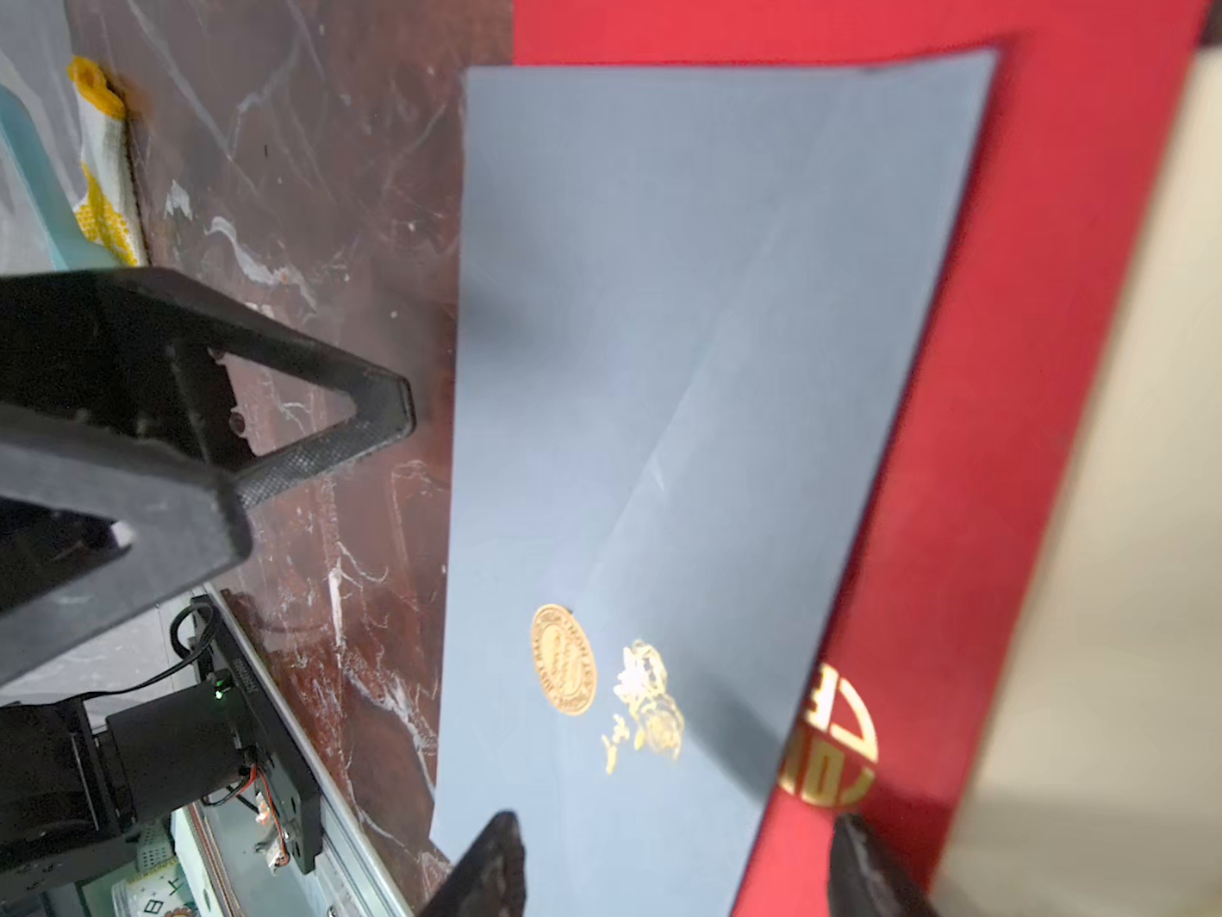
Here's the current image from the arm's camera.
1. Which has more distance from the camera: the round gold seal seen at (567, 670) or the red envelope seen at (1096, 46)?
The round gold seal.
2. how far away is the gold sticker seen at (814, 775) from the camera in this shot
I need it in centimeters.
Approx. 9.8cm.
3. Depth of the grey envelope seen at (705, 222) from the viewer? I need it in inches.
Approx. 3.7in.
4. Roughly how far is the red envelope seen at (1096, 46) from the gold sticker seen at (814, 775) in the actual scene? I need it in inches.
Approx. 3.8in.
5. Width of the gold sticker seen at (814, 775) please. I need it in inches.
Approx. 0.5in.
